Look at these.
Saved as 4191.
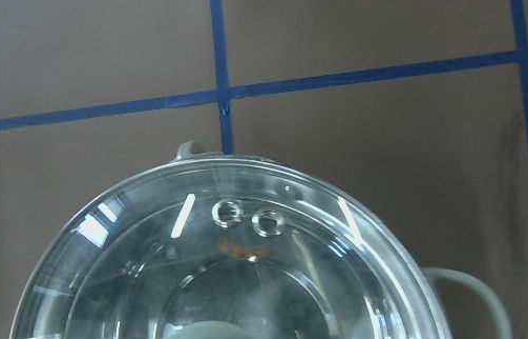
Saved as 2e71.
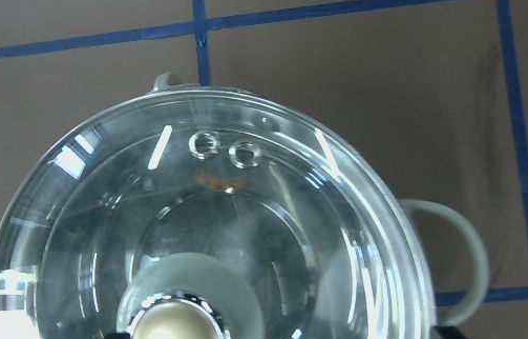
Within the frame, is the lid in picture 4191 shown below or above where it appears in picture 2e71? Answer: Below.
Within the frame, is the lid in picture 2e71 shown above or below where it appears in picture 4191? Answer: Above.
